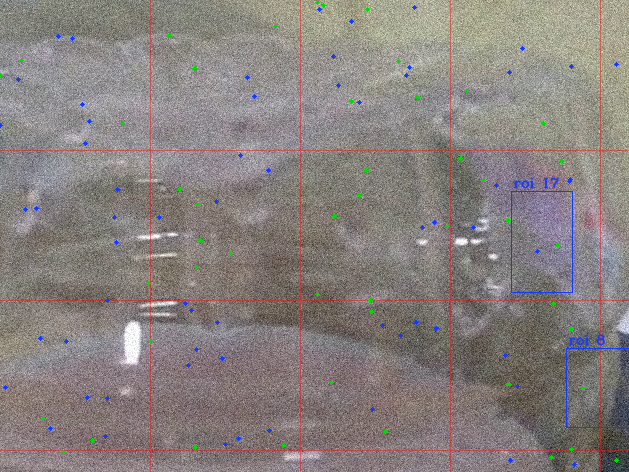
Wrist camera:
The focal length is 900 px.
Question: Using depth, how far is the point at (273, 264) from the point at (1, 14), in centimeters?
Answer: 8.8 cm.

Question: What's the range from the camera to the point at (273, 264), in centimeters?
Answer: 7.3 cm.

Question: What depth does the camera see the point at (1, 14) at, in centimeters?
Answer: 13.9 cm.

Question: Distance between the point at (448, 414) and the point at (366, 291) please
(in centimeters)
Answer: 1.3 cm.

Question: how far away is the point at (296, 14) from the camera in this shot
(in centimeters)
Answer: 14.5 cm.

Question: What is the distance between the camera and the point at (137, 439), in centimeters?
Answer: 6.1 cm.

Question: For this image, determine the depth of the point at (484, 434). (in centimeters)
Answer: 6.7 cm.

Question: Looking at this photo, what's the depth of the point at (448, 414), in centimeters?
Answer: 6.6 cm.

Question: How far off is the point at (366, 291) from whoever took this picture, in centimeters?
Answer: 7.5 cm.

